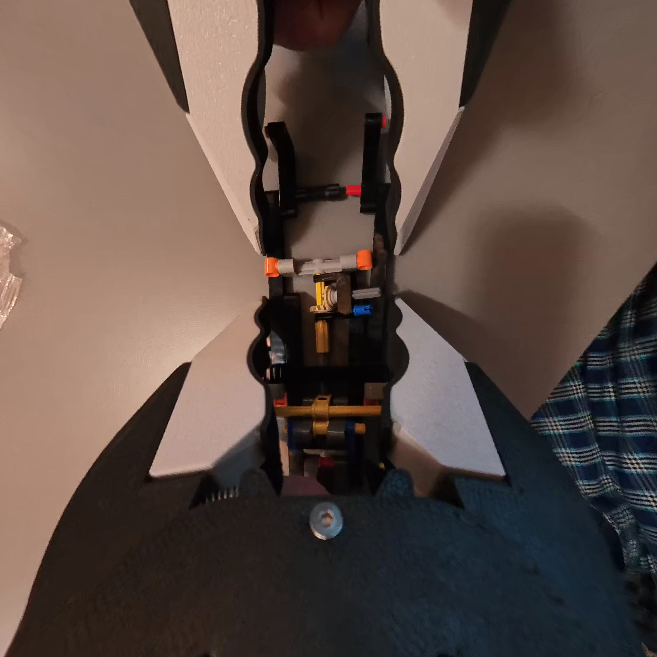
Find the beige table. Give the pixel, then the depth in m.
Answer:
[106,248], 0.160 m

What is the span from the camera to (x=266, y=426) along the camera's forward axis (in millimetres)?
71

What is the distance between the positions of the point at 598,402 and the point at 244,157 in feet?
0.789

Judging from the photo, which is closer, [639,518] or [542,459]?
[542,459]

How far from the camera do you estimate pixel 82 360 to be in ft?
0.532

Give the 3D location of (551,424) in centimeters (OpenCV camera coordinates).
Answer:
(14.9, 6.5, 18.5)

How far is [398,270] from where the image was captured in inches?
6.00

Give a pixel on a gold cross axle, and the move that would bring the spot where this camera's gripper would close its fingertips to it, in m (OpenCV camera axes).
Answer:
(327, 410), offset (-0.001, 0.054, -0.024)

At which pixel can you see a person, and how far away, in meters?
(604,409), 0.171 meters

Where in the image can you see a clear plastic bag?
(4, 271)

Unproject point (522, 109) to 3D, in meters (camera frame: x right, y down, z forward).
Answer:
(0.103, -0.117, 0.147)

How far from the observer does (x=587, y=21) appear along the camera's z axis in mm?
144

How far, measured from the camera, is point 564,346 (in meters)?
0.149

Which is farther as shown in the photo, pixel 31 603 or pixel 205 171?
pixel 205 171

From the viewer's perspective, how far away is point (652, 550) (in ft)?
0.525

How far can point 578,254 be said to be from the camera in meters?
0.147

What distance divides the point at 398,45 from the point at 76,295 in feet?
0.647

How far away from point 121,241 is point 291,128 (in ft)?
0.382

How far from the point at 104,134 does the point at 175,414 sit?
182mm

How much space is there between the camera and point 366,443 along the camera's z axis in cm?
13.7
